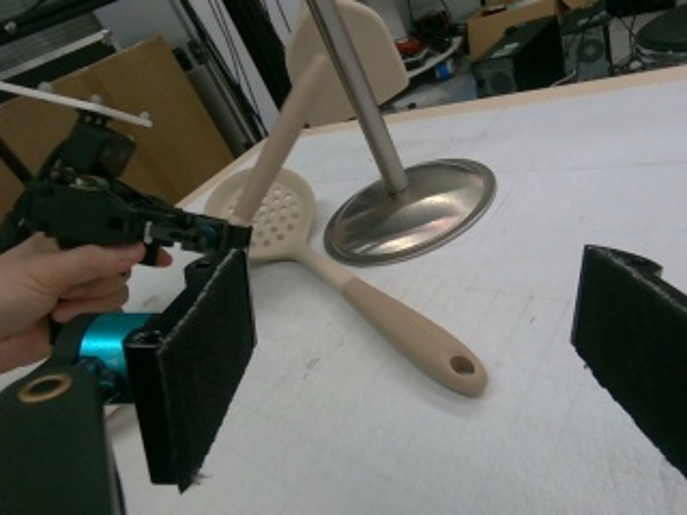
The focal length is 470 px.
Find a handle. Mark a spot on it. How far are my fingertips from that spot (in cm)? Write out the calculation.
Where the fingertips would meet: pixel (401, 284), depth ≈ 11.2 cm
Handle: pixel (419, 337), depth ≈ 23.4 cm
Forward = object depth - fingertip depth = 23.4 - 11.2 = 12.2 cm
Right of the fingertips ≈ 1.9 cm
Down from the fingertips ≈ 3.4 cm
Straight-line distance = √(forward² + right² + down²) = √(12.2² + 1.9² + 3.4²) = 12.8 cm
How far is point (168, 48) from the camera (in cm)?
205.3
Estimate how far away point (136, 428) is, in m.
0.29
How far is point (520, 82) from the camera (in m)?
1.63
